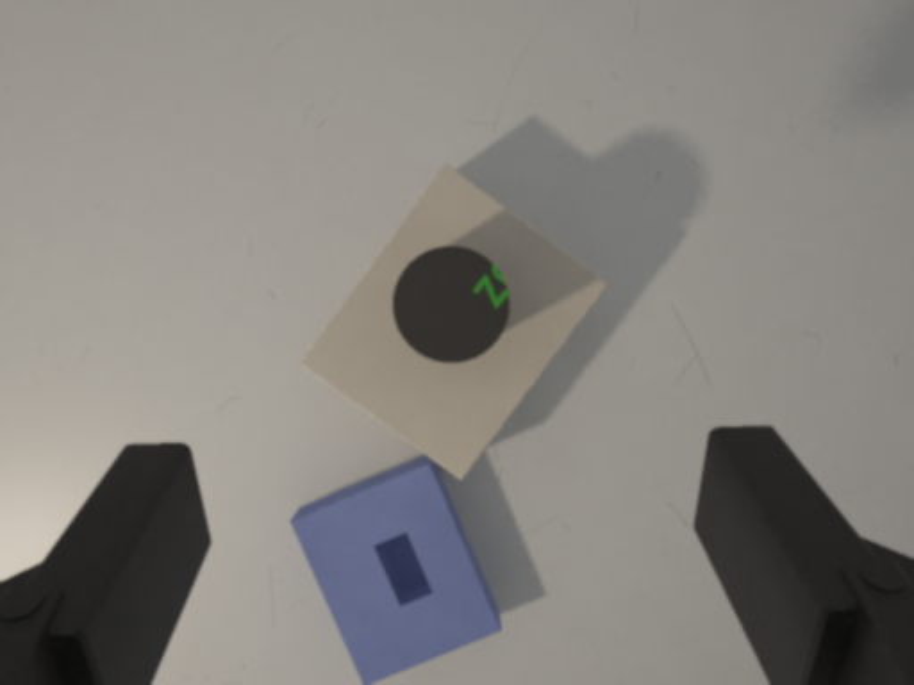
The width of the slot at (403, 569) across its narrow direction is 13 mm.
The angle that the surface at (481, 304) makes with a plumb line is 90 deg.
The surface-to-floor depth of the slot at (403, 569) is 11 mm.
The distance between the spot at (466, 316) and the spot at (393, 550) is 107 mm.
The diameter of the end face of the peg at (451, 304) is 33 mm.
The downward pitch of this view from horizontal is 86 deg.
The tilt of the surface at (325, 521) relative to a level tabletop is 0 deg.
